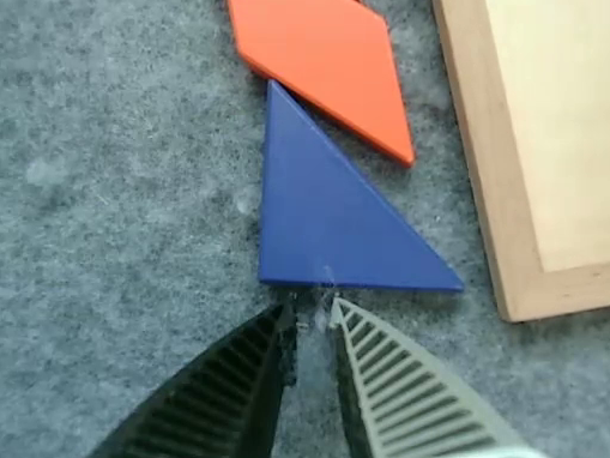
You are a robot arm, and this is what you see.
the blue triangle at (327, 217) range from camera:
12.3 centimetres
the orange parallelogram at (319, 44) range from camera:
12.6 centimetres
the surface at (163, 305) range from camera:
13.5 centimetres
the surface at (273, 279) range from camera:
12.4 centimetres
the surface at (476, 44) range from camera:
12.3 centimetres
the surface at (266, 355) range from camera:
10.6 centimetres
